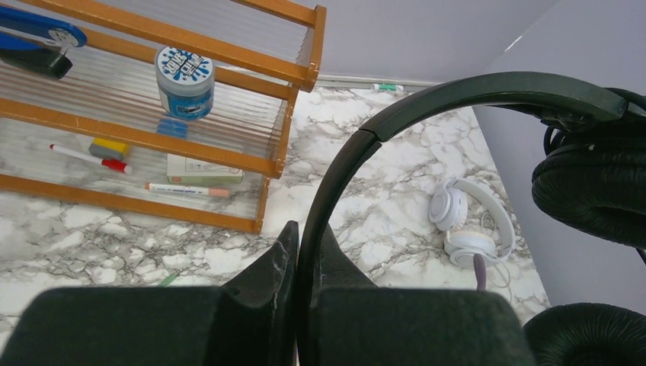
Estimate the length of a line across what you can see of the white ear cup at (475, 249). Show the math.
True size ≈ 8.8 cm
Endpoints: (445, 249), (495, 249)
Size in pixels = 495 - 445 = 50 px
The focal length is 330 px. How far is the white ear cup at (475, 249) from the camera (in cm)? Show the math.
Distance = focal length × true size / size in pixels = 330 × 8.8 / 50 = 58.1 cm
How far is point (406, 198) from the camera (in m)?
0.679
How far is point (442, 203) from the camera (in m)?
0.646
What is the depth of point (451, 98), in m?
0.095
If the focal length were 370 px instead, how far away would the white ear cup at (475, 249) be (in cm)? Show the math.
Distance = focal length × true size / size in pixels = 370 × 8.8 / 50 = 65.1 cm
